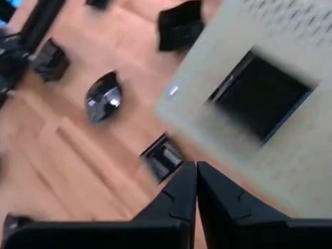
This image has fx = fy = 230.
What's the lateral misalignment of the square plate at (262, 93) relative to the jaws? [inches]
right by 2.4
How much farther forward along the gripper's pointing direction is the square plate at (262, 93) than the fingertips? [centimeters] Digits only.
9.3
